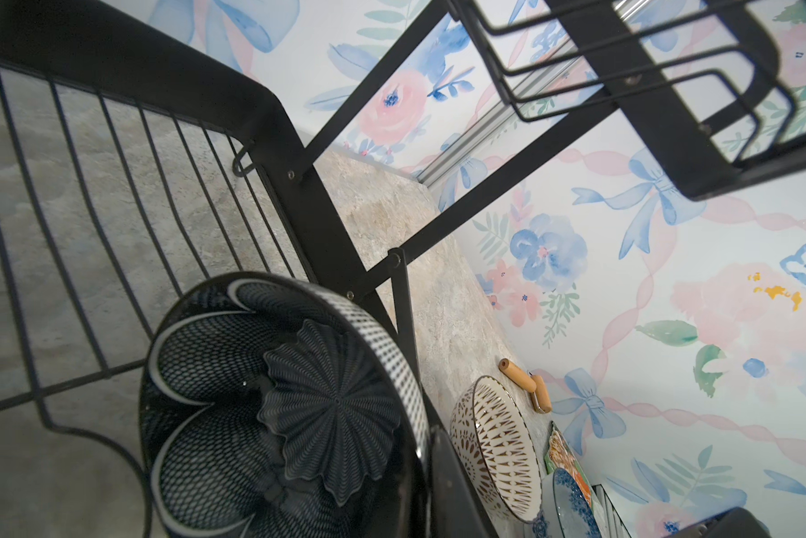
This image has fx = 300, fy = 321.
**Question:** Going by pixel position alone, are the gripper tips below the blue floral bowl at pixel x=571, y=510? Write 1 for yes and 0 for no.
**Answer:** 0

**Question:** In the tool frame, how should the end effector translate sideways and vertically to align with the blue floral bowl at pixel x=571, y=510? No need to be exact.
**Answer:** 0.18 m to the right, 0.31 m down

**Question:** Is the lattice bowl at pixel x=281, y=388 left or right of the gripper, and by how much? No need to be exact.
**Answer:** 0.06 m to the left

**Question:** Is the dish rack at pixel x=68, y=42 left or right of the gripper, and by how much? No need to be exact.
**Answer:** 0.17 m to the left

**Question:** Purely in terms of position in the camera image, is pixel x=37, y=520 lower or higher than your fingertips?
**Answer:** lower

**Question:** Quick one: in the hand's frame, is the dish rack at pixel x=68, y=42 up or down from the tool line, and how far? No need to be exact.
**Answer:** 0.12 m up

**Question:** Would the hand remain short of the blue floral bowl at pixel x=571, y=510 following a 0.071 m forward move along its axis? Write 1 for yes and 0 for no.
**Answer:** 1

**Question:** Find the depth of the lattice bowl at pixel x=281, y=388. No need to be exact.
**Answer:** 0.13 m

